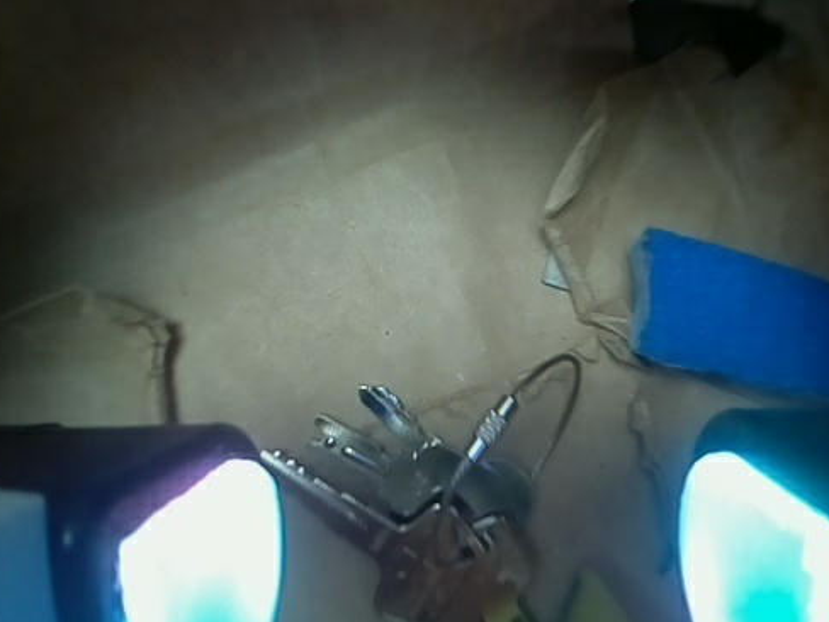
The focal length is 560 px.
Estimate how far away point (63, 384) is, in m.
0.121
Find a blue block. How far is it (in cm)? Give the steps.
Pixel: (738, 316)
Edge pixels: (756, 385), (789, 268)
Size in pixels = √((789 − 756)² + (385 − 268)²) = 122 px
Physical size ≈ 2.7 cm
Distance from the camera = focal length × physical size / size in pixels = 560 × 2.7 / 122 = 12.4 cm
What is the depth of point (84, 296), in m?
0.125
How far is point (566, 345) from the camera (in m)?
0.141
